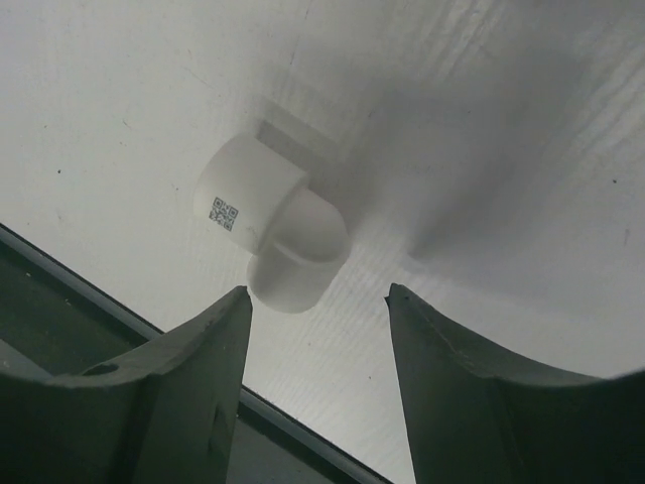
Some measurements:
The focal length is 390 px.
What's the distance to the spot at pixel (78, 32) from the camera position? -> 16.6 cm
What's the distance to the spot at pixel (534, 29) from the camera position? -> 10.6 cm
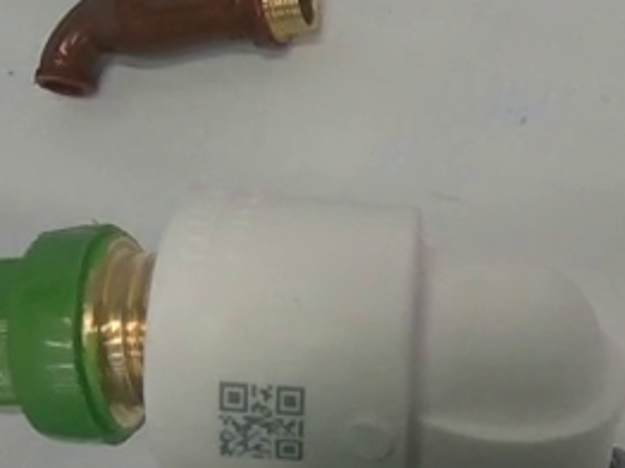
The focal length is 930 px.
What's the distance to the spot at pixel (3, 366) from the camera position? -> 12.4 cm
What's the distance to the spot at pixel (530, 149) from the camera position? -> 30.7 cm
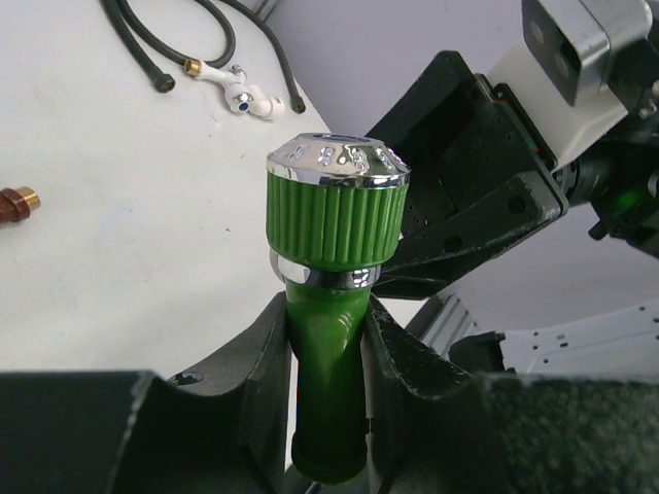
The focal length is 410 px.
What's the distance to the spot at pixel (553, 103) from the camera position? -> 17.1 cm
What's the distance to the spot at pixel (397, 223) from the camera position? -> 10.9 cm
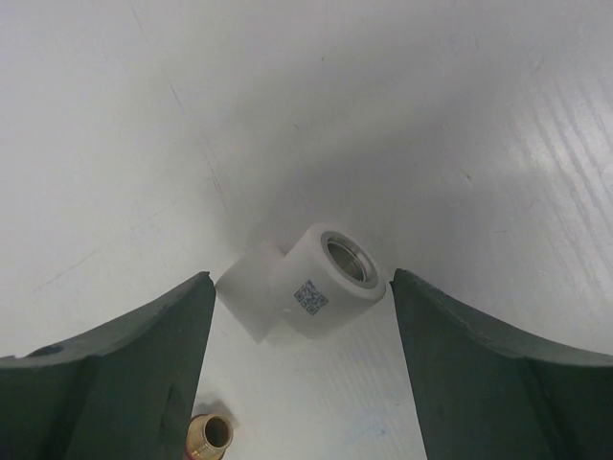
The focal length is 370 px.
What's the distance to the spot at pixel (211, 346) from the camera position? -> 20.8 cm
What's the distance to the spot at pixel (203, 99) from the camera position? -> 17.4 cm
